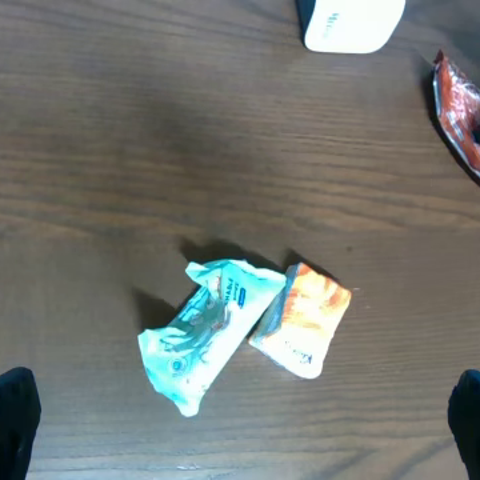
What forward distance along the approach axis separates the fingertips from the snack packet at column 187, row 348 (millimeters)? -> Approx. 163 millimeters.
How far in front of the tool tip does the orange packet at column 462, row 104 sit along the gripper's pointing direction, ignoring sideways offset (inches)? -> Roughly 14.6 inches.
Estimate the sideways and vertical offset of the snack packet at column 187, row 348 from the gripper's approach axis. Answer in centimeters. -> Move 3.8 centimeters left and 12.5 centimeters down.
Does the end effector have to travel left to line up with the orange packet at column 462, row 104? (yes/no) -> No.
